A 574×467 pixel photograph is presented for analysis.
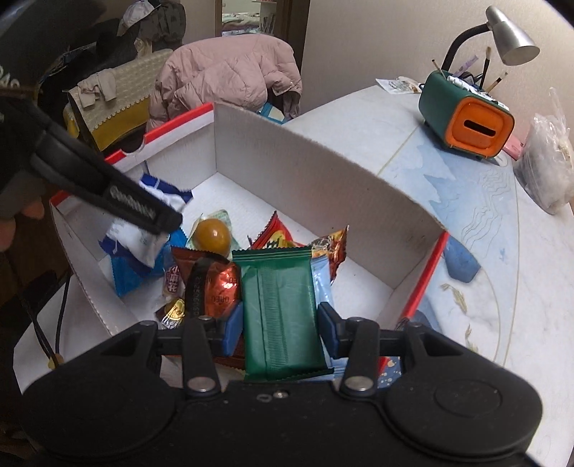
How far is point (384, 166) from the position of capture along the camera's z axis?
400 mm

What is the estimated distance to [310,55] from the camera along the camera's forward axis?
0.99m

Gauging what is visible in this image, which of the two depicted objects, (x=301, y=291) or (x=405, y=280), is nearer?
(x=301, y=291)

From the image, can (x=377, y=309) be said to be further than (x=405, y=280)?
Yes

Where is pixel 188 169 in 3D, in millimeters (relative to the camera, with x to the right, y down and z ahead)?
(-115, -92, 303)

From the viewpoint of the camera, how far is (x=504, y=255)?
1.050 ft

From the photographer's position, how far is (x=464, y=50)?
576 mm

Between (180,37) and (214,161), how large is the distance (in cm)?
169.3

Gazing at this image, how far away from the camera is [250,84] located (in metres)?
0.75

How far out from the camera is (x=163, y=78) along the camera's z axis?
2.454 feet

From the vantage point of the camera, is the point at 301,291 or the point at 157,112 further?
the point at 157,112

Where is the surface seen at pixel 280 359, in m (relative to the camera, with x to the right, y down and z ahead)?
(-0.001, 0.060, 0.130)

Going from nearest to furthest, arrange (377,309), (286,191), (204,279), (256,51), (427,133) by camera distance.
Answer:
(204,279) → (377,309) → (286,191) → (427,133) → (256,51)

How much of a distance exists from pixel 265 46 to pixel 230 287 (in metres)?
0.98

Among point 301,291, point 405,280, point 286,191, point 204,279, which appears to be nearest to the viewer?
point 301,291

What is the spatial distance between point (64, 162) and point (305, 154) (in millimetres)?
209

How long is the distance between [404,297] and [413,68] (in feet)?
3.25

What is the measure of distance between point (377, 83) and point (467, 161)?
1.193 ft

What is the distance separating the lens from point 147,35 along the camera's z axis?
112.7cm

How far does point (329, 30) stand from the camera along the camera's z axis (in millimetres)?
849

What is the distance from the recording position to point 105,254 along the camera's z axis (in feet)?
0.85

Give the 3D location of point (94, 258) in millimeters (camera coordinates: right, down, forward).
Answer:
(-211, 16, 246)

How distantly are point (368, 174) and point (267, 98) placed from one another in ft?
2.84
